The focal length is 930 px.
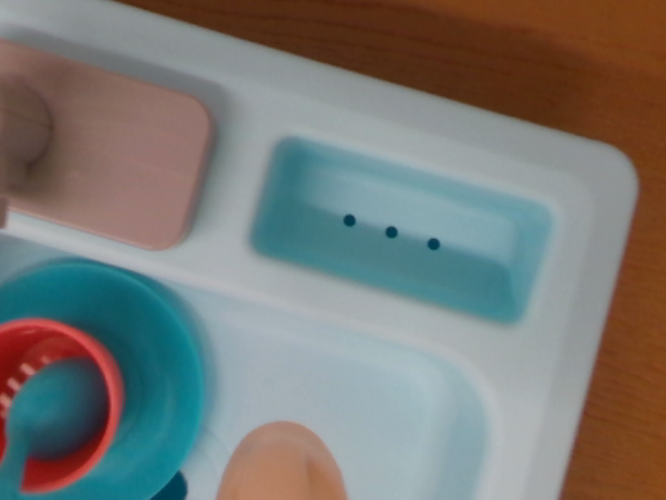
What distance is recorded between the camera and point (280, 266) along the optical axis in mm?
300

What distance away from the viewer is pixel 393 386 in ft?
1.193

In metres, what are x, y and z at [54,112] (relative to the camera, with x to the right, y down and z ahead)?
(-0.085, -0.042, 0.282)

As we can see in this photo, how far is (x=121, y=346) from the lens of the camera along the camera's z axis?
14.00 inches

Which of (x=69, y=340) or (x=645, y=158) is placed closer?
(x=69, y=340)

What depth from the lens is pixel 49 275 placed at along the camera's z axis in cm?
35.3

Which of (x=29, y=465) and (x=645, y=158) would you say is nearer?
(x=29, y=465)

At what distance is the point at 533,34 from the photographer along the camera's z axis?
1.303 feet

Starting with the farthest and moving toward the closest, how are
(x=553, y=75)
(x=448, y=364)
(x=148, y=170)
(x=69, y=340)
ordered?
(x=553, y=75) > (x=69, y=340) > (x=448, y=364) > (x=148, y=170)

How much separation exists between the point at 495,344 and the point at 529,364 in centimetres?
1.2

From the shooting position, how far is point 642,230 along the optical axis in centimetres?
39.9

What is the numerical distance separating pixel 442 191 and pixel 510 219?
0.028 metres

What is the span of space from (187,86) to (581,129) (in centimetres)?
18.1

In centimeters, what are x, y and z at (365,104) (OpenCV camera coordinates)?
(1.1, -4.7, 30.0)

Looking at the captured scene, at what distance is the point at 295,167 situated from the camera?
0.330 m

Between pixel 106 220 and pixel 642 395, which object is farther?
pixel 642 395

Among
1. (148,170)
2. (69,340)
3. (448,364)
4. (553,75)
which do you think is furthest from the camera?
(553,75)

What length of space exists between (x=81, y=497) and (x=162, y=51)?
170 millimetres

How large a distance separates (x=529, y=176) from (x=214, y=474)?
16.9 cm

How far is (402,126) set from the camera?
300 millimetres

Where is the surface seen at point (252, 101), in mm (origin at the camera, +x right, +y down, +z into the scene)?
(-26, -48, 299)

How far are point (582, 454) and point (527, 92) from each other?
154 mm

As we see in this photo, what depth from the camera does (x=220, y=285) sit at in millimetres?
301
